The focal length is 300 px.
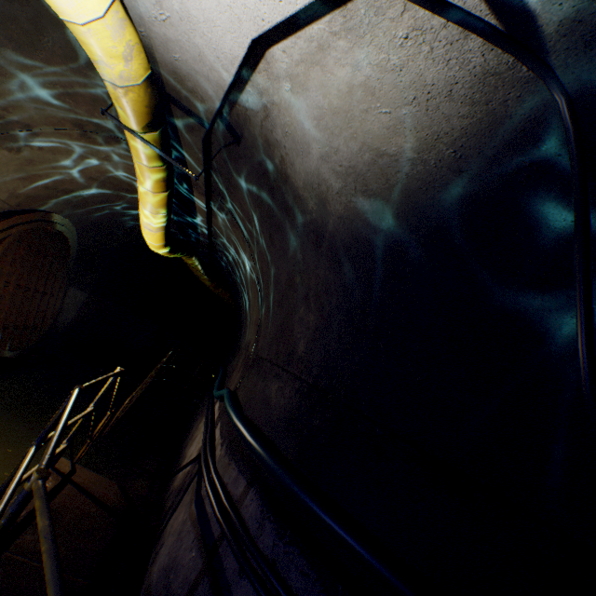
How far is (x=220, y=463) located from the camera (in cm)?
277

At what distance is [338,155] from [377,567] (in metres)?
2.37

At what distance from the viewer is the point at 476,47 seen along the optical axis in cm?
125

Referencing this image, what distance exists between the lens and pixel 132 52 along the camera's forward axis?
7.22 feet

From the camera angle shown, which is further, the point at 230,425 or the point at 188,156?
the point at 188,156

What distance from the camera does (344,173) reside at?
2.00 metres

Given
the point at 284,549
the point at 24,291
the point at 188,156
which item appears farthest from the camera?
the point at 24,291

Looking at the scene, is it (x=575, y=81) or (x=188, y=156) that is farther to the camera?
(x=188, y=156)

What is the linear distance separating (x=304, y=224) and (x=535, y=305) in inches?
65.7

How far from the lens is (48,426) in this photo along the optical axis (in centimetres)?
241

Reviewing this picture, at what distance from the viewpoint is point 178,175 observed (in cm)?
412

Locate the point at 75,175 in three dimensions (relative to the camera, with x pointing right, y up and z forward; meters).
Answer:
(-3.59, 1.98, 4.82)

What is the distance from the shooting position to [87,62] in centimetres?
288

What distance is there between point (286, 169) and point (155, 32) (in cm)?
129

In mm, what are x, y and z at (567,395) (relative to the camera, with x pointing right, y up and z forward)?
(1276, -461, 1410)

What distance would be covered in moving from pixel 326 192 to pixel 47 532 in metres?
2.28

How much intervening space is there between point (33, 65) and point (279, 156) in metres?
2.73

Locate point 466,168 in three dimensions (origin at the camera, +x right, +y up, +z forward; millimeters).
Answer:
(838, 648, 1486)

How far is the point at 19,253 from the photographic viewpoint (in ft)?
17.2

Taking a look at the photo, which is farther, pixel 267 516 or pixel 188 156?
pixel 188 156

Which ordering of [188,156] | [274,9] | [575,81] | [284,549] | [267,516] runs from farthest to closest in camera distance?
[188,156] > [267,516] > [284,549] > [274,9] > [575,81]

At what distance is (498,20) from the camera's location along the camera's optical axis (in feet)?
3.83

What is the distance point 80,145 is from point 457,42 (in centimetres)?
482
